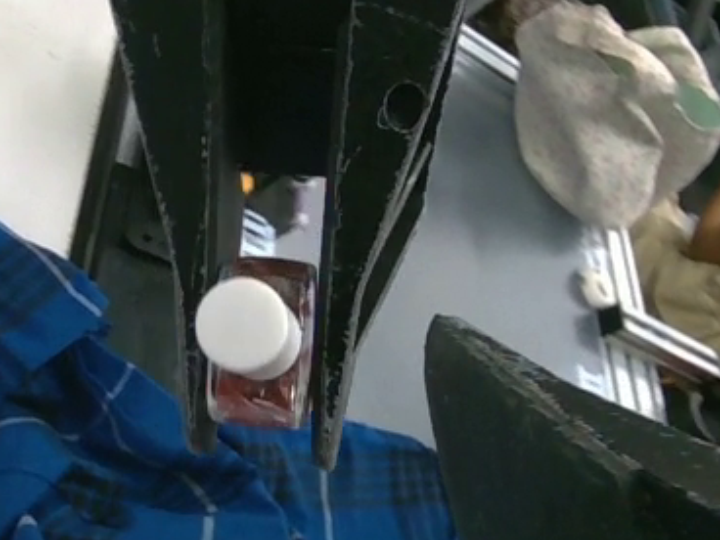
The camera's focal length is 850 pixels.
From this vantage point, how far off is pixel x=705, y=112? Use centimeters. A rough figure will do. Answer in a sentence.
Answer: Pixel x=705, y=112 has a depth from the camera of 81 centimeters.
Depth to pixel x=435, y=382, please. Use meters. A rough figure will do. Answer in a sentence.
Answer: Pixel x=435, y=382 is at a depth of 0.14 meters.
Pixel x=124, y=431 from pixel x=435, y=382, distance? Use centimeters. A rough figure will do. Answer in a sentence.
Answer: Pixel x=124, y=431 and pixel x=435, y=382 sit about 27 centimeters from each other.
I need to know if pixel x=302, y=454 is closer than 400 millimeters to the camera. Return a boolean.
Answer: False
